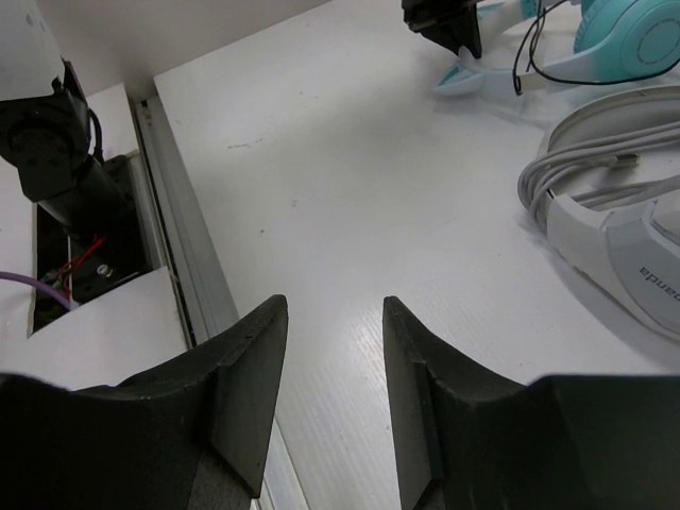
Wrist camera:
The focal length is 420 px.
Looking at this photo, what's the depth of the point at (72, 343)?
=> 0.333 m from the camera.
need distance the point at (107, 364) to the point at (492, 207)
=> Somewhere around 0.326 m.
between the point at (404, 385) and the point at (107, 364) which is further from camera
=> That would be the point at (107, 364).
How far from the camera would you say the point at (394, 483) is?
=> Maybe 0.234 m.
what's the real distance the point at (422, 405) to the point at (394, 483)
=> 0.198 m or so.
